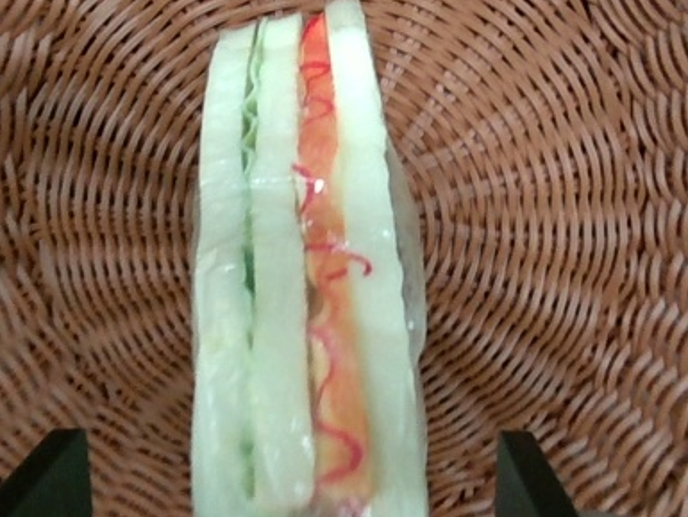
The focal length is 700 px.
On which side, left or right, of the fingers is the basket near (631, 140)?
Answer: Right
State the up/down offset of the basket near (631, 140) from the gripper's pointing line in the gripper's own frame.
Answer: Up by 67 mm
Going 110 mm along the direction the fingers point: short of the basket near (631, 140) still? Write 1 for yes and 0 for no.
Answer: 0
